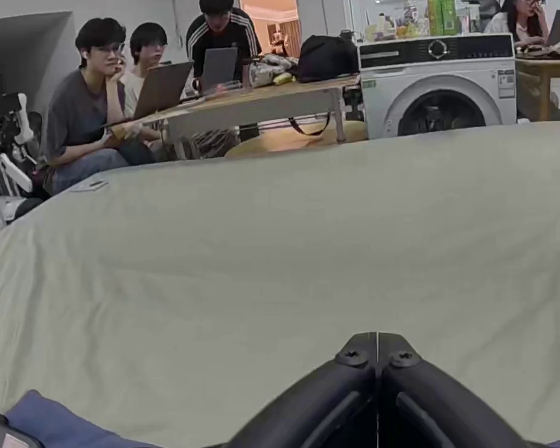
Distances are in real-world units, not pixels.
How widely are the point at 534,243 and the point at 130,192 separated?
960 millimetres

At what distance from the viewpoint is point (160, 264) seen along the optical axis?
51.9cm

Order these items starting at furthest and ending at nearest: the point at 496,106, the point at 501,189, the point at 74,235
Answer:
1. the point at 496,106
2. the point at 74,235
3. the point at 501,189

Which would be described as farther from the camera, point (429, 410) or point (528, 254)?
point (528, 254)

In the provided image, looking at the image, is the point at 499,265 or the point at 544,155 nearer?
the point at 499,265

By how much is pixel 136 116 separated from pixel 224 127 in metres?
0.36

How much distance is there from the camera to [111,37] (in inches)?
50.78

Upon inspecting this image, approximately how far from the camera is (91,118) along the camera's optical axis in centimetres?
142.2

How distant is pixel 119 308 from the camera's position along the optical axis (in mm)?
436

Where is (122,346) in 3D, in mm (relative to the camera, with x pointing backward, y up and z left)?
(-368, -141, 189)

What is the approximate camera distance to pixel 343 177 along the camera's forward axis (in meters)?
0.68

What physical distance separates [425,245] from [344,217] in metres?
0.15

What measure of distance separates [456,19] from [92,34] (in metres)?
1.50

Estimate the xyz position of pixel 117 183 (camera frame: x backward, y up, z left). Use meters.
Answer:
(-1.075, 0.116, 0.545)

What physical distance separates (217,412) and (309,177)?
1.787 ft

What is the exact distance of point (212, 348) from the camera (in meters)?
0.34

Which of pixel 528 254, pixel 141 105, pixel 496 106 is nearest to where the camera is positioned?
pixel 528 254

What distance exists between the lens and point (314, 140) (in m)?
1.58

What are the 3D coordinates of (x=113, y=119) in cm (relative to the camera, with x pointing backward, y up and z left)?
(-148.5, 45.2, 81.1)

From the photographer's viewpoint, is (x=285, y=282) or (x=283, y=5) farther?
(x=283, y=5)

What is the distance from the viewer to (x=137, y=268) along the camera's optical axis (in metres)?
0.53

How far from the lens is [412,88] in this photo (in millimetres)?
1095

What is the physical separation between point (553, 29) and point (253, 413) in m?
1.76
